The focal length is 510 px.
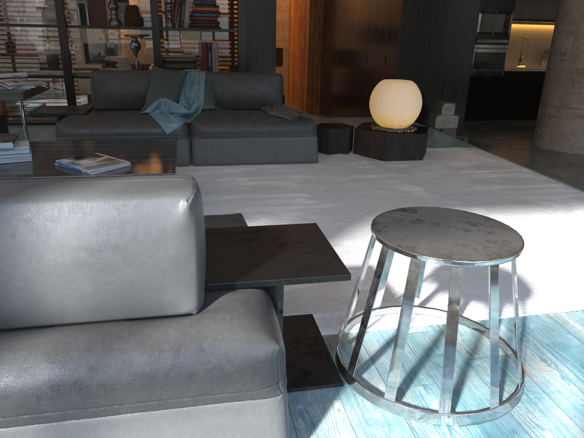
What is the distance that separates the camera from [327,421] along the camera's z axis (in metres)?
1.44

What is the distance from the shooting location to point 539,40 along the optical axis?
1024cm

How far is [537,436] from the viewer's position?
1.41 m

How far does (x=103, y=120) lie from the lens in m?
3.87

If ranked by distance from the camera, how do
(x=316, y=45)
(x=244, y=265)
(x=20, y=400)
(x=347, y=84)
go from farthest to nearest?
(x=316, y=45) > (x=347, y=84) > (x=244, y=265) > (x=20, y=400)

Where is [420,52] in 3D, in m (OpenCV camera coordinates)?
(1.56, -2.03, 6.15)

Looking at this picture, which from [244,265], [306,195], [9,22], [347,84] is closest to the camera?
[244,265]

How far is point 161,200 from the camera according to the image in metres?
1.16

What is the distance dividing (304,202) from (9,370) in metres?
2.33

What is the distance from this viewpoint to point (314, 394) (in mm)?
1548

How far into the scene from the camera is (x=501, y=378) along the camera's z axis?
1642 millimetres

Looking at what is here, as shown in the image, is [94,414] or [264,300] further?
[264,300]

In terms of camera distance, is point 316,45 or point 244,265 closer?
point 244,265

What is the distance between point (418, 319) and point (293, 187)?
5.80 feet

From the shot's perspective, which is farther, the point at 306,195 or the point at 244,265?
the point at 306,195

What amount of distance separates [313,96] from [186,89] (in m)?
5.78

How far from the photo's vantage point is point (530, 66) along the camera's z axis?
10.2m

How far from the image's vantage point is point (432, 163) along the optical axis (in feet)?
14.1

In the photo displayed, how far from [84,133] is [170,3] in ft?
8.01

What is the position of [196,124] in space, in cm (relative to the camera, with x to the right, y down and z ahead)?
(-75, -74, 395)

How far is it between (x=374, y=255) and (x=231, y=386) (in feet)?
4.84

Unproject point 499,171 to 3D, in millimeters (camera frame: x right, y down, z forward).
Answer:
(1686, -383, 4112)

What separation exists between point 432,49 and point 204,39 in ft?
9.12
